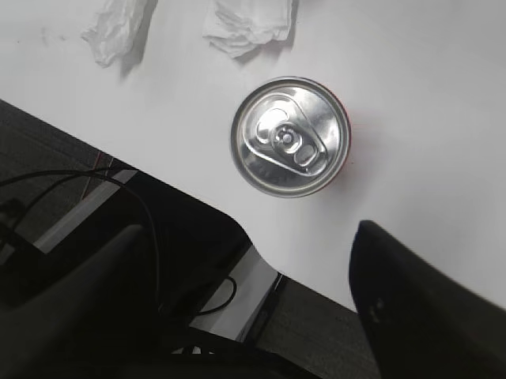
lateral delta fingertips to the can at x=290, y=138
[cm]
2 centimetres to the right
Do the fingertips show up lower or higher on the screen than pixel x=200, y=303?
higher
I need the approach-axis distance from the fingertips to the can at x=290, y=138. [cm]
6 centimetres
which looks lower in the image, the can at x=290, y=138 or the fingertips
the fingertips
